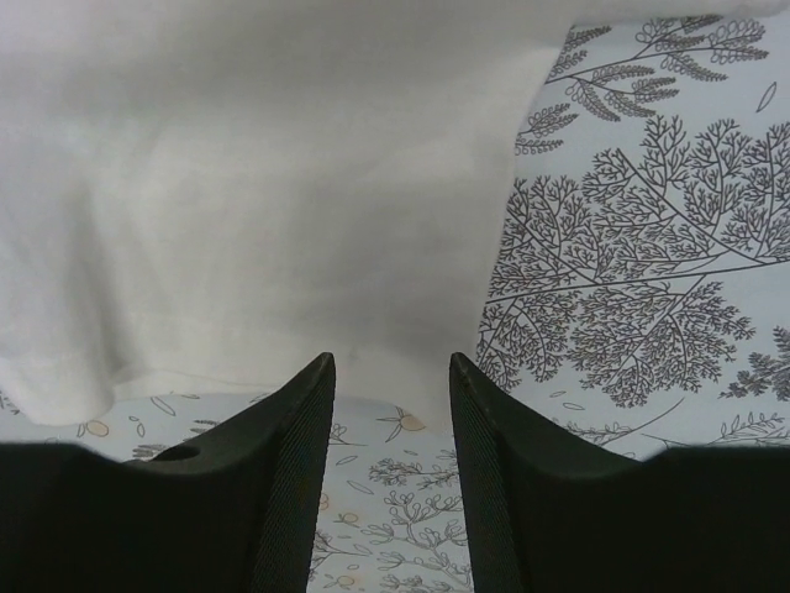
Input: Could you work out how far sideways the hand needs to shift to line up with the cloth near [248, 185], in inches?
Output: 1.7 in left
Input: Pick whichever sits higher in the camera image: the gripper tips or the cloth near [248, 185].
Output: The cloth near [248, 185]
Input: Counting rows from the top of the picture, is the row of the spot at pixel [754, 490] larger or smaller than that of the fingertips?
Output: Larger
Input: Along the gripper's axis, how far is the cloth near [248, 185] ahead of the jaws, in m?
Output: About 0.039 m
